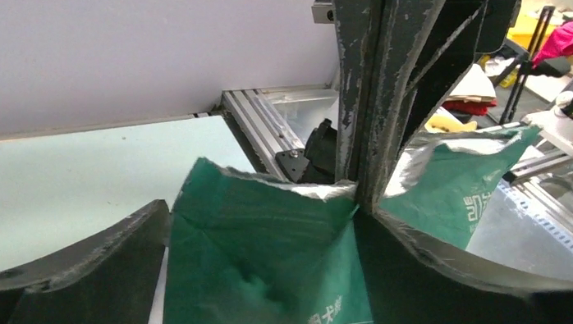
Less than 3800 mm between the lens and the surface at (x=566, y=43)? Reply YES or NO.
YES.
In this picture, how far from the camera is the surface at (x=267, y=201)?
104 mm.
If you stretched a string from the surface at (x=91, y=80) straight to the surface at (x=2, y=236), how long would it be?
301 mm.
